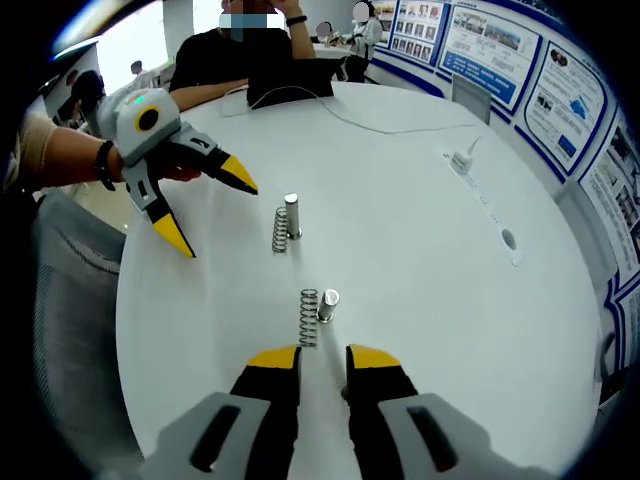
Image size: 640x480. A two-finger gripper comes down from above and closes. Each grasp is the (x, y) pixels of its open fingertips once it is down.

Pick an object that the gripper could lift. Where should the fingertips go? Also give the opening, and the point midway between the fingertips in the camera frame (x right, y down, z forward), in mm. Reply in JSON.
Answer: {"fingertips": [[276, 235], [308, 205]], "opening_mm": 48, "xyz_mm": [-30, -27, 205]}

